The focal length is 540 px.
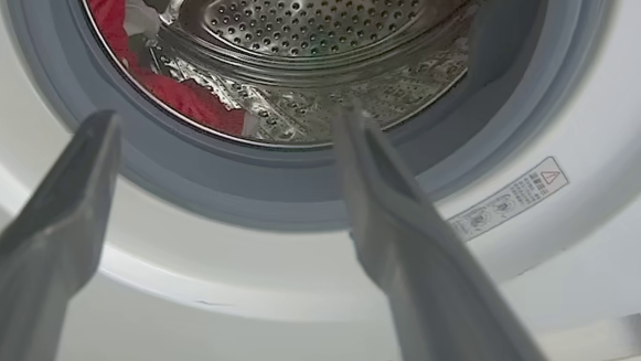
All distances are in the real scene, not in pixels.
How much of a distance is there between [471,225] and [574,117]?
104 mm

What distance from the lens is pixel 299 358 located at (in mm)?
486

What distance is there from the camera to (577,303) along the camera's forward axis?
430 millimetres

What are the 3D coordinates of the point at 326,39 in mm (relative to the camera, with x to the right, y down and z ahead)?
(8, -196, 754)

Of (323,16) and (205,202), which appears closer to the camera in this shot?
(205,202)

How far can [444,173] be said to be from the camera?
380 millimetres

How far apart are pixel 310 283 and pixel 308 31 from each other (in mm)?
412

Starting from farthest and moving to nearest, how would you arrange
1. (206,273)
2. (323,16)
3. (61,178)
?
(323,16) → (206,273) → (61,178)

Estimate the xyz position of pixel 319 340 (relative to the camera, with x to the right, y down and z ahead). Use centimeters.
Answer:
(-0.3, 12.7, 46.8)

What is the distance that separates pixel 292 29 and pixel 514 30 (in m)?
0.435

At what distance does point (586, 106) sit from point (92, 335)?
0.421 m

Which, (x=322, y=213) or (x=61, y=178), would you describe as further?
(x=322, y=213)

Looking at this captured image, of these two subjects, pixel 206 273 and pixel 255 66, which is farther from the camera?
pixel 255 66

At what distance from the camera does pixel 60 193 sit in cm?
8.7

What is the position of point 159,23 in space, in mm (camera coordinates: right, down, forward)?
(-222, -214, 713)

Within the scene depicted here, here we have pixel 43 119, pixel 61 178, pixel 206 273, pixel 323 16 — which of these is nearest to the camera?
pixel 61 178

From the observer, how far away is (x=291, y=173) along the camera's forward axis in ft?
1.421

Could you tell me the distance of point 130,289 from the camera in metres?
0.438

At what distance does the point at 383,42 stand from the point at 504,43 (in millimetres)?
413

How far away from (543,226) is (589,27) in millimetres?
147

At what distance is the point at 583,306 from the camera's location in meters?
0.431

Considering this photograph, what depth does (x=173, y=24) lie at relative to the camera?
72.3cm

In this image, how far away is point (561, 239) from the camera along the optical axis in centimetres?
39.8
